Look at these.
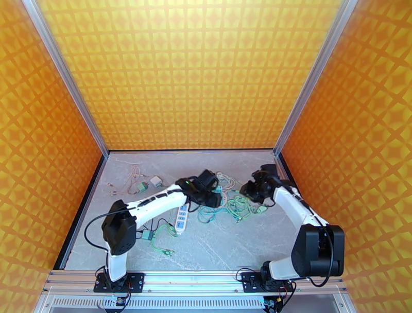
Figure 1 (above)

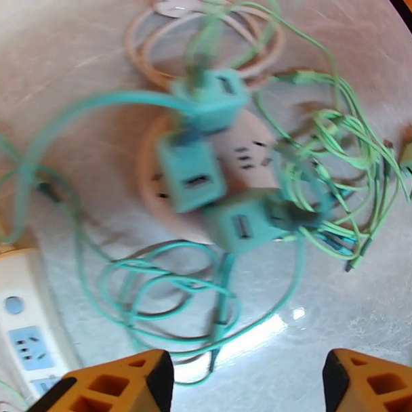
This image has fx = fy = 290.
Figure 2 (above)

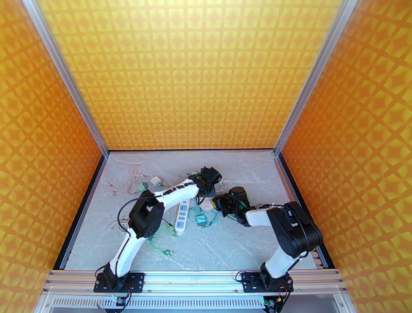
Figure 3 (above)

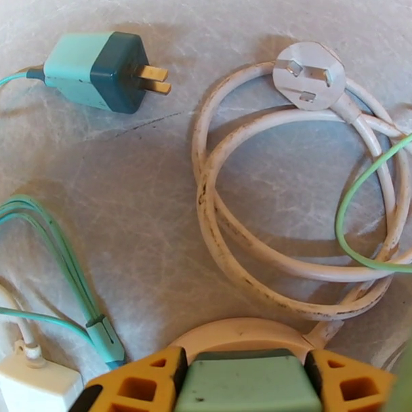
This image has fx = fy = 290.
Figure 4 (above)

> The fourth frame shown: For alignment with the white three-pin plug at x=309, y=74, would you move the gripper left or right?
Right.
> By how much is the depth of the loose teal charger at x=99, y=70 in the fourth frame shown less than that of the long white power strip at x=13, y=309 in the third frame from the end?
4.9 cm.
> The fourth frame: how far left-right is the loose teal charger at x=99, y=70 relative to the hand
6.0 cm to the left.
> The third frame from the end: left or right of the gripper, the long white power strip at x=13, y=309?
Left.
